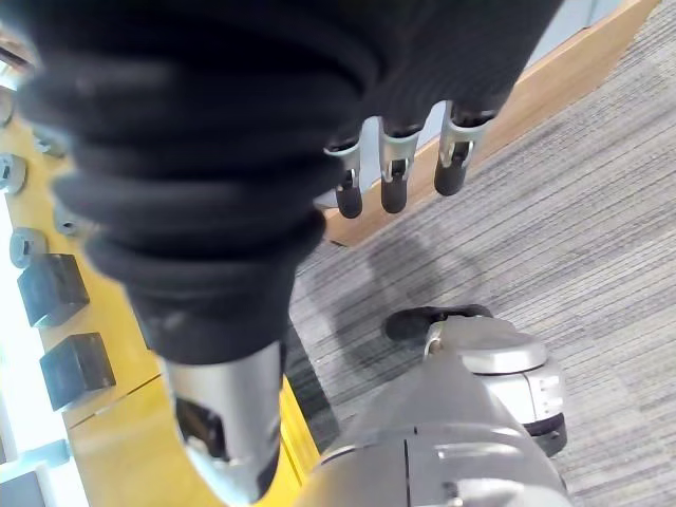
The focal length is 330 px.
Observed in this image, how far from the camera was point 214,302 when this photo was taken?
0.07m

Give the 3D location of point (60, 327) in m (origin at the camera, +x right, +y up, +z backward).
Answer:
(-0.443, -0.096, -0.566)

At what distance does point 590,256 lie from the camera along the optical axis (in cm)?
53.9

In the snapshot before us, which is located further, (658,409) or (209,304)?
(658,409)

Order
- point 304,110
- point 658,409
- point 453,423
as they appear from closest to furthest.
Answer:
point 304,110 < point 453,423 < point 658,409

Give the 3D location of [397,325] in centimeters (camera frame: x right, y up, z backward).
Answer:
(14.0, -10.2, -62.1)

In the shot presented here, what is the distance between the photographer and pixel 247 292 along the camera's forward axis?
0.07 metres

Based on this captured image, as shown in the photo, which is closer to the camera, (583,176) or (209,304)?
(209,304)

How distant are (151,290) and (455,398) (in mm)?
183

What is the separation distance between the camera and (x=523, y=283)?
567 millimetres

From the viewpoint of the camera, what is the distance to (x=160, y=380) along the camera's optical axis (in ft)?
1.62

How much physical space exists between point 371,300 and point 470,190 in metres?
0.27

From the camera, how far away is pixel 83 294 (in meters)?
0.55

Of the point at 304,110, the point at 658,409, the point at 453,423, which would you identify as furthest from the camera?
the point at 658,409

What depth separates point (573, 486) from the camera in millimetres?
534

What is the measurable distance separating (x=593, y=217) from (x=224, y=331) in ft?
2.18

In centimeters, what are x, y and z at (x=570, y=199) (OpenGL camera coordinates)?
(40.9, 11.9, -55.1)

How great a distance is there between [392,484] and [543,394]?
19.5cm

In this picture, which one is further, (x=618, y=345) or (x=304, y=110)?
(x=618, y=345)

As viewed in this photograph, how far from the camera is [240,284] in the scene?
2.62 inches

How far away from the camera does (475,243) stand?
591 mm

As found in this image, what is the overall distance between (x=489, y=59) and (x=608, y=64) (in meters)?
0.61

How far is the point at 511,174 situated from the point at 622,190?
0.533ft
